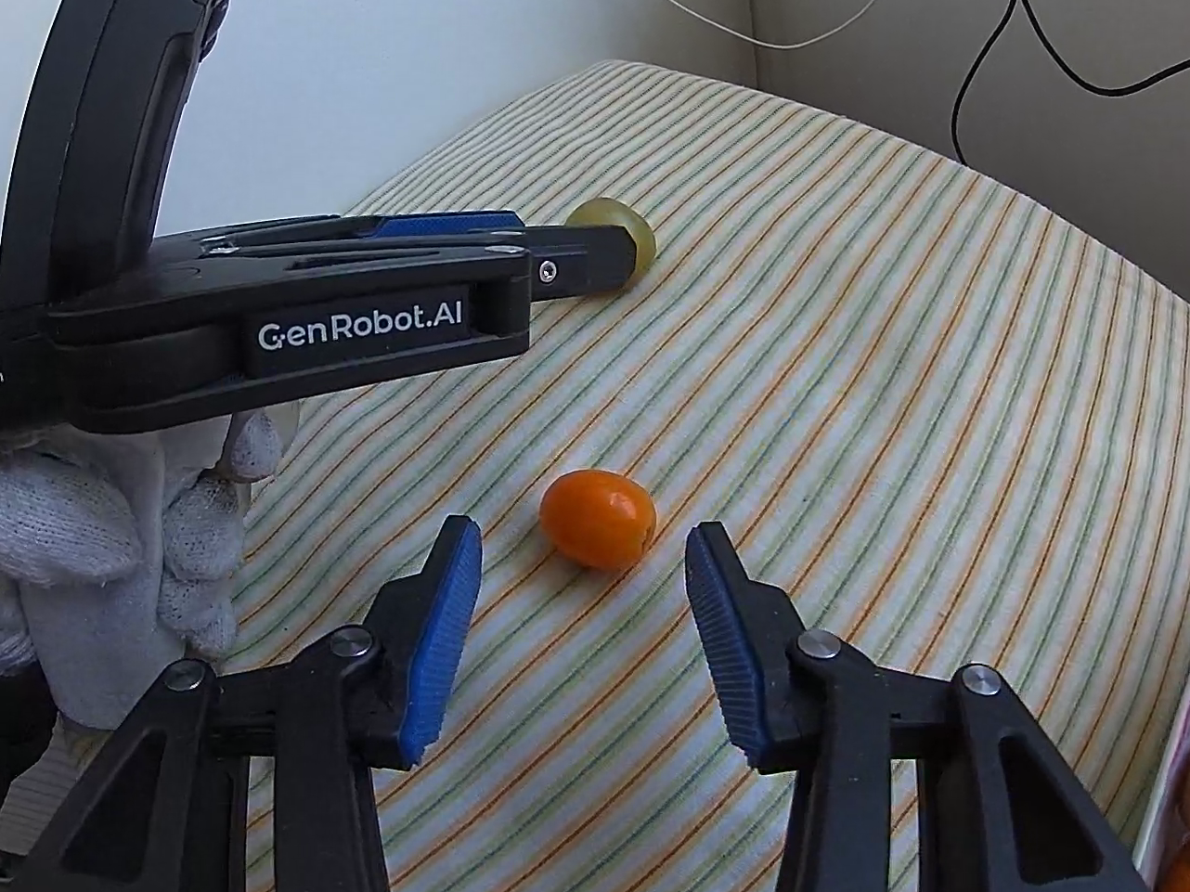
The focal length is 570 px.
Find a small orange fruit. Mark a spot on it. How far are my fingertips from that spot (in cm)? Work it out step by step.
Where the fingertips would meet: at (581, 545), depth ~ 12.9 cm
Small orange fruit: at (598, 516), depth ~ 12.9 cm
Ahead = object depth - fingertip depth = 12.9 - 12.9 = 0.0 cm
Right of the fingertips ~ 0.4 cm
Down from the fingertips ~ -0.7 cm
Distance = sqrt(ahead**2 + right**2 + down**2) = sqrt(0.0**2 + 0.4**2 + (-0.7)**2) = 0.8 cm
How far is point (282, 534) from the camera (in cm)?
16.1
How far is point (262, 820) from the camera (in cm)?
10.6
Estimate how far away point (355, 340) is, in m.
0.081
